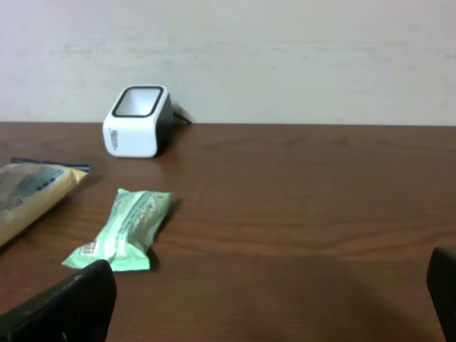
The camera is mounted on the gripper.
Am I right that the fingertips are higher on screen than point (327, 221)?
No.

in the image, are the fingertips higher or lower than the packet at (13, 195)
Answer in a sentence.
In the image, the fingertips appear lower than the packet at (13, 195).

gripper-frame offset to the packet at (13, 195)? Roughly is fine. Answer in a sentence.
The TCP reaches the packet at (13, 195) after a tool-frame translation of 11 inches to the left, 4 inches down and 9 inches forward.

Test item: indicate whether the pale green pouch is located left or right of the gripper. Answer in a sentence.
From the hand's current position, the pale green pouch is to the left.

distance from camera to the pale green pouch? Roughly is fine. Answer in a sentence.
In this image, the depth of the pale green pouch is roughly 11 inches.

